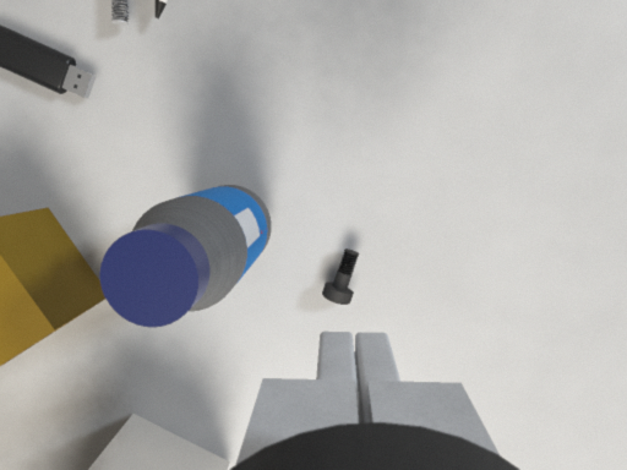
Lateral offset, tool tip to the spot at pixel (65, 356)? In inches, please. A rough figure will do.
left: 6 inches

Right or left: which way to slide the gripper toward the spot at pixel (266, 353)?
left

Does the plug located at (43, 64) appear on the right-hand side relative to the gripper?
no

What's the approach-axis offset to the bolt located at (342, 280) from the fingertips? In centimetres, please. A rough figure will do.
around 10 centimetres

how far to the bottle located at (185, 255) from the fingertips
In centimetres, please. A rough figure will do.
around 6 centimetres

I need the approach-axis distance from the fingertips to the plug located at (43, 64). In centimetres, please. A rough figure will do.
around 11 centimetres

